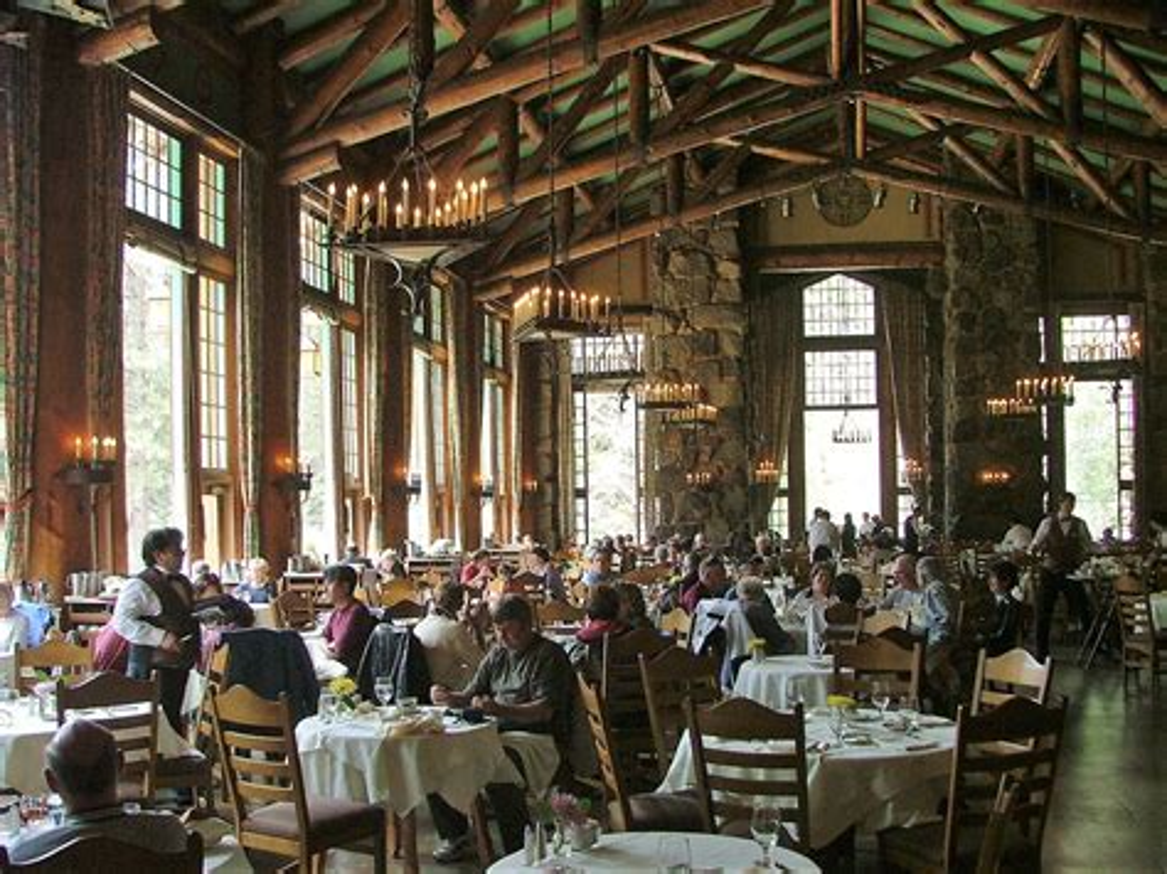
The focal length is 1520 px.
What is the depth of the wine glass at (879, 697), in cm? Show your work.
Endpoints: (881, 680), (881, 720)
True span ≈ 17.6 cm
Span in the image = 720 - 680 = 40 px
Distance = focal length × true span / span in the image = 1520 × 17.6 / 40 = 668.8 cm
